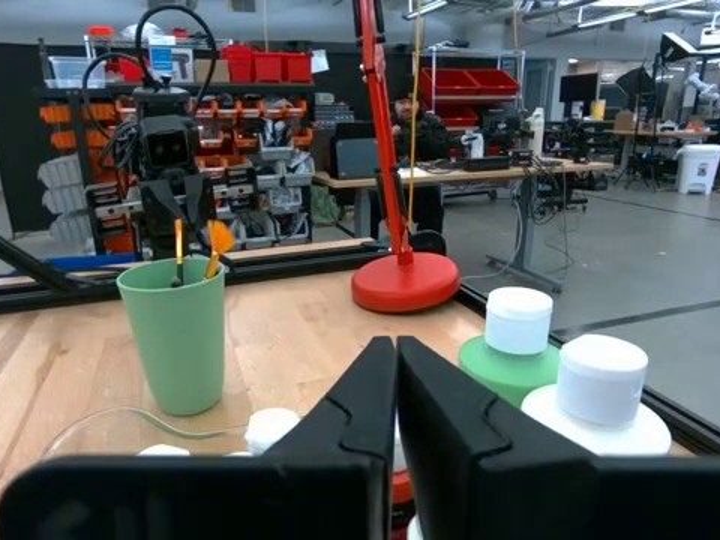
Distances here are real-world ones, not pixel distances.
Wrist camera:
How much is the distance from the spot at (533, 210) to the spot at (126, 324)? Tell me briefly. I get 9.5 ft.
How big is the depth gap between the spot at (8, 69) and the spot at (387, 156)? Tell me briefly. Just about 8.5 ft.
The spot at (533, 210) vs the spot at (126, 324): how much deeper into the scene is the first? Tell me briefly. Around 8.3 ft deeper.
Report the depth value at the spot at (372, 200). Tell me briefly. That's 8.9 ft.
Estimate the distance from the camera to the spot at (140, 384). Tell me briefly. Estimated at 1.5 ft.
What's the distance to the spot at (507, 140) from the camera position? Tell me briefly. Depth: 10.4 ft.
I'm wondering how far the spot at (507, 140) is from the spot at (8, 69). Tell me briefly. The distance is about 11.0 ft.
